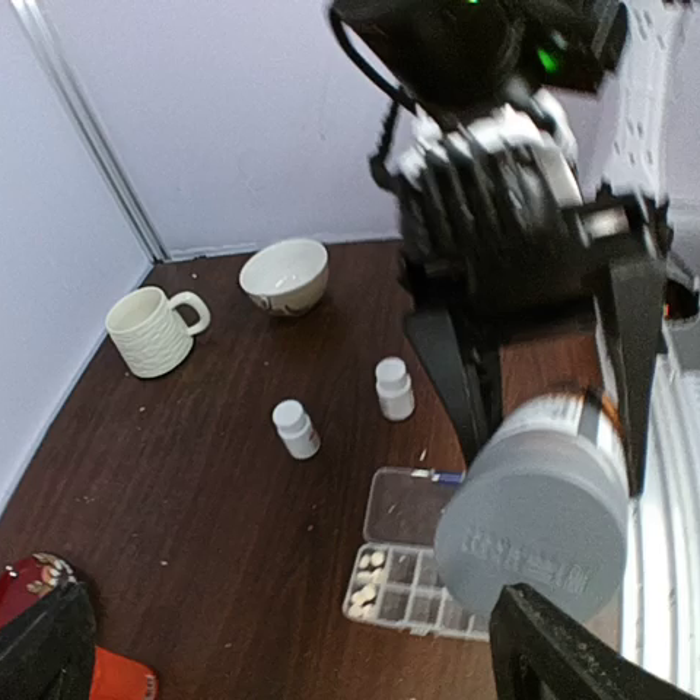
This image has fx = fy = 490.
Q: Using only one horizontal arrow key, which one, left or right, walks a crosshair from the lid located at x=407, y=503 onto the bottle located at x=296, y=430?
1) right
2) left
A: 2
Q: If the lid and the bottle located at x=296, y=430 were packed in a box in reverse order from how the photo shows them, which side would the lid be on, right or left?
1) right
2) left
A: 2
